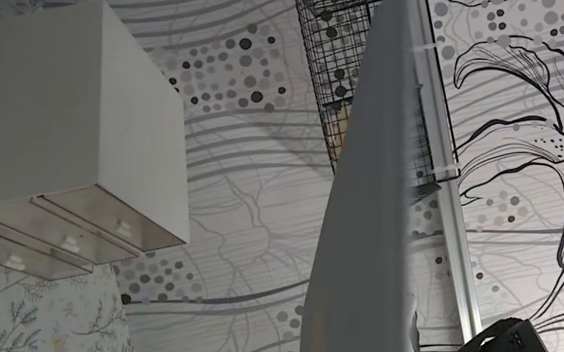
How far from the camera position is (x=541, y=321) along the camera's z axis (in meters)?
0.633

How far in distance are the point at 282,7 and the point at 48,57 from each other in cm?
31.6

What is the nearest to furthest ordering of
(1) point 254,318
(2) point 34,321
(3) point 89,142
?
1. (3) point 89,142
2. (2) point 34,321
3. (1) point 254,318

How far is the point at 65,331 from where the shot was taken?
0.552m

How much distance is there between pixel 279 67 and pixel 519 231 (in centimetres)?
40.0

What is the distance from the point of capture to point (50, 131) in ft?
1.378

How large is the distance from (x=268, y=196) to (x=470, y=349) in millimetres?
447

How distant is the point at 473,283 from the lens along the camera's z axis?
628mm

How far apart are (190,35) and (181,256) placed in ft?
0.939

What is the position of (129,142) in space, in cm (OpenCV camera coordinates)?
(-12.3, -2.5, 44.9)

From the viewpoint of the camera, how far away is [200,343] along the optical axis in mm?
731

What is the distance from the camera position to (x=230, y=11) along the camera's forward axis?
685 mm

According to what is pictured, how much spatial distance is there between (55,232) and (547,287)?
60.2 cm

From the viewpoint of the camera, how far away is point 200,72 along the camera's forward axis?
69.9 cm

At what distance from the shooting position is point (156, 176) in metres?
0.485

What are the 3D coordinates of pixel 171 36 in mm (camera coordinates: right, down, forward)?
(-139, -174, 701)

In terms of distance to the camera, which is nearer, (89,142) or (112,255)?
(89,142)

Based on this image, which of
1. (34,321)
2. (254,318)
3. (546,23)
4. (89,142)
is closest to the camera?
(89,142)

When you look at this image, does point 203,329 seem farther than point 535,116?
Yes

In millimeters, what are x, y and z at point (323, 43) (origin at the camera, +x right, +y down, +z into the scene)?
(61, -166, 653)

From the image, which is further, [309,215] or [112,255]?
[309,215]

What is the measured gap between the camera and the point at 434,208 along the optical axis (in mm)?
647

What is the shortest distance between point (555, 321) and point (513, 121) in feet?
0.926
